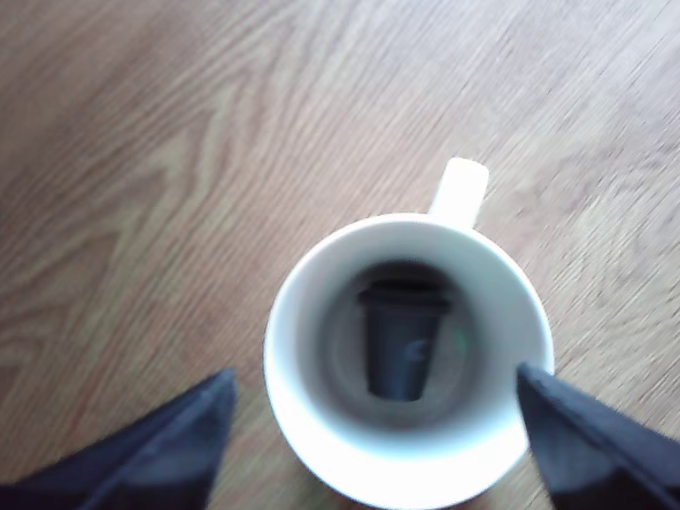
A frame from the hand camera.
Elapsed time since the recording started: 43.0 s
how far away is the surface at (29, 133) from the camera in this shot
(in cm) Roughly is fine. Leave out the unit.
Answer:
25
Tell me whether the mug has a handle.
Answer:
Yes, the mug has a handle.
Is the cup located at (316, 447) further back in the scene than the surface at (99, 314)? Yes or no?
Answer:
no
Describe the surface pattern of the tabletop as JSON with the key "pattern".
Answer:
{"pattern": "wood grain"}
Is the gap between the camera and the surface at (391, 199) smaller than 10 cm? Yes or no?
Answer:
no
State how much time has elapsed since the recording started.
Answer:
43.0 s have elapsed since the recording started.
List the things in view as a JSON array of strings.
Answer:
["white mug", "small black cup-shaped object", "wooden surface", "dark gripper fingers"]
